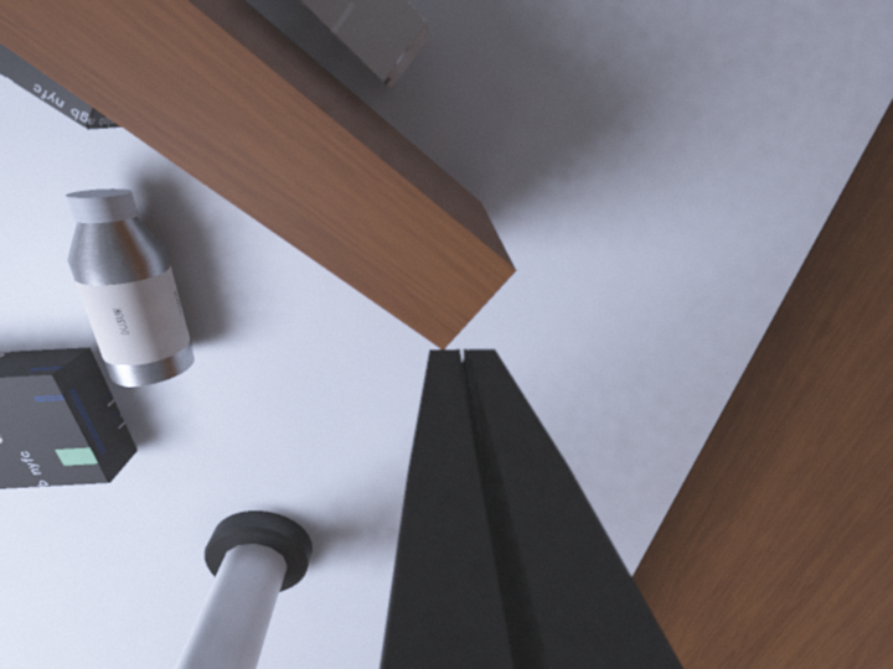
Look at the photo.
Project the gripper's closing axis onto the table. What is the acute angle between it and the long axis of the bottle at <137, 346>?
89 deg.
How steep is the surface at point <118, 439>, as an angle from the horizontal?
90 deg.
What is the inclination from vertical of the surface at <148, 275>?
29 deg.
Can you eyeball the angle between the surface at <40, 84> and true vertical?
90 deg.
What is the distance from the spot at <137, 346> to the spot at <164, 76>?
186 mm.
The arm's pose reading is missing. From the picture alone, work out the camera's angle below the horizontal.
63 deg.
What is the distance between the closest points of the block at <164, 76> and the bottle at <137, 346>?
75 mm.
